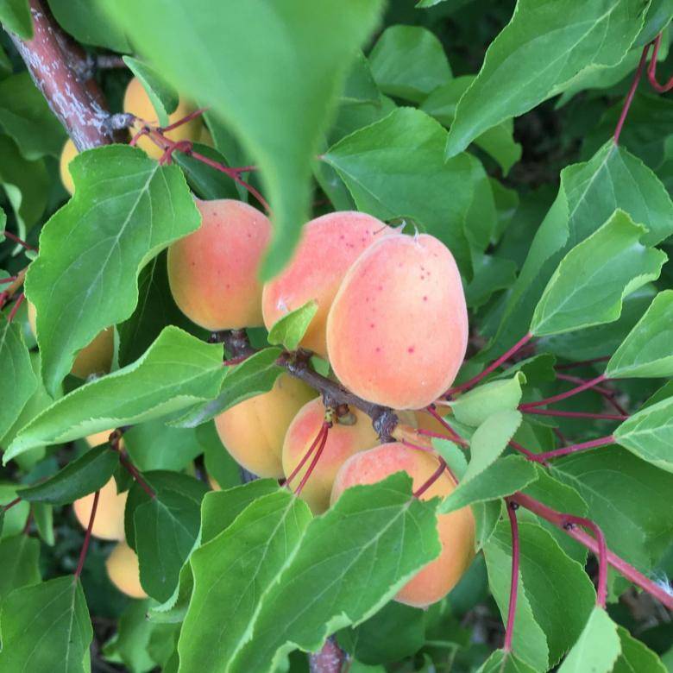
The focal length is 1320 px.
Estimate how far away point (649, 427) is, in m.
0.390
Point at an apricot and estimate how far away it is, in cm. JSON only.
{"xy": [399, 322], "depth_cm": 37.0}
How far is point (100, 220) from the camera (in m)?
0.403
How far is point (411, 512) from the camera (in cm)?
37.2
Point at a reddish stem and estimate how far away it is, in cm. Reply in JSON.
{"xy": [514, 574], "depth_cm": 37.5}
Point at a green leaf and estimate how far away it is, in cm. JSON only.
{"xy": [102, 248], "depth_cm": 40.0}
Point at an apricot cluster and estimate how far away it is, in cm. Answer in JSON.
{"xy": [361, 348], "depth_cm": 37.2}
